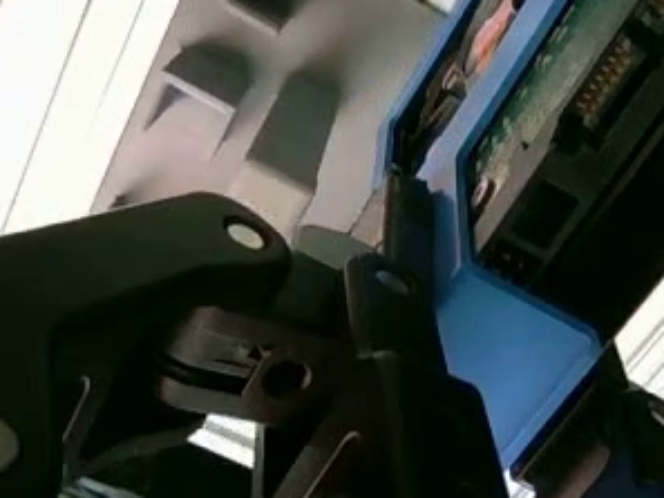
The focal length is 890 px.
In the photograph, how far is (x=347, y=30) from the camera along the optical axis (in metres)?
0.447

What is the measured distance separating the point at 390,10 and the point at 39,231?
0.368 metres

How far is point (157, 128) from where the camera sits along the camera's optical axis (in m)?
0.478

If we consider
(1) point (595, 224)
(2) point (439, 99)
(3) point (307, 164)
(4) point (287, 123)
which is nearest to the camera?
(1) point (595, 224)

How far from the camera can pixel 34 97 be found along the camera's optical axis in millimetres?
486

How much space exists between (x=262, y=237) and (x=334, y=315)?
1.3 centimetres

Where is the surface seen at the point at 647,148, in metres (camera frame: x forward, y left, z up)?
(0.120, -0.044, 0.014)

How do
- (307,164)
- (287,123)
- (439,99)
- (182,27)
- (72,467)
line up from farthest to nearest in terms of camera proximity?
(182,27)
(287,123)
(307,164)
(439,99)
(72,467)

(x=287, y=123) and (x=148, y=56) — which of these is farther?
(x=148, y=56)

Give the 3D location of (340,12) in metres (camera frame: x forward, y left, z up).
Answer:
(0.444, -0.005, 0.114)

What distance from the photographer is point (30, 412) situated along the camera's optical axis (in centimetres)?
7.5

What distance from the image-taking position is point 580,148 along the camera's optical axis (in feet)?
0.405

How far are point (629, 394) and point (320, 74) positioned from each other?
13.95 inches

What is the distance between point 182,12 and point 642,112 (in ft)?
1.197

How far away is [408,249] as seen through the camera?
0.135m

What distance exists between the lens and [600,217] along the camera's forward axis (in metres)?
0.125

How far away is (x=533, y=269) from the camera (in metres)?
0.130

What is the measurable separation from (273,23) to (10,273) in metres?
0.343

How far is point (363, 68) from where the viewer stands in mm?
454

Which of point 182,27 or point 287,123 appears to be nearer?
point 287,123

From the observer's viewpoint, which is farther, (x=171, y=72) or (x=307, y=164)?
(x=171, y=72)

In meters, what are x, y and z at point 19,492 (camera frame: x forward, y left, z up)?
(0.068, 0.024, -0.019)
